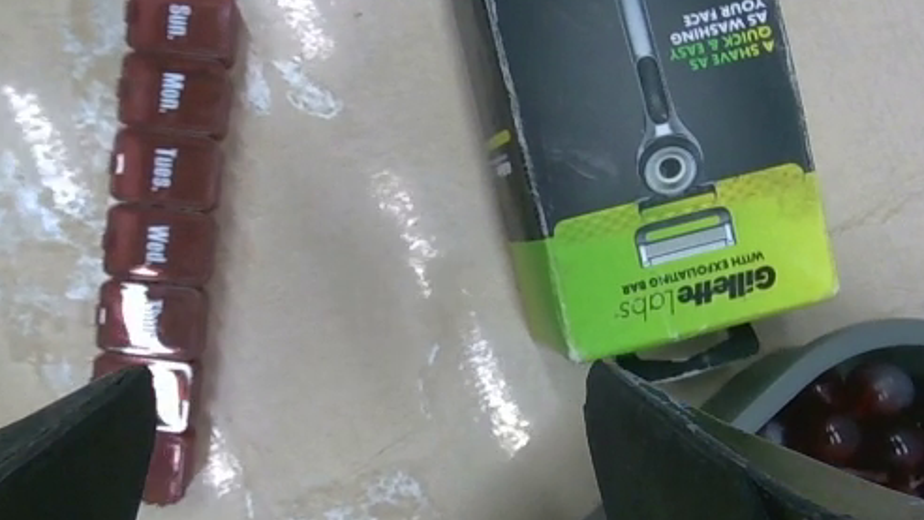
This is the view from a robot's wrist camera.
How far is it, along the gripper's heading, from the fingertips to the maroon pill strip at (183, 21)?
Answer:
Roughly 168 mm ahead of the tips.
am i left of the maroon pill strip at (183, 21)
(yes/no)
Answer:
No.
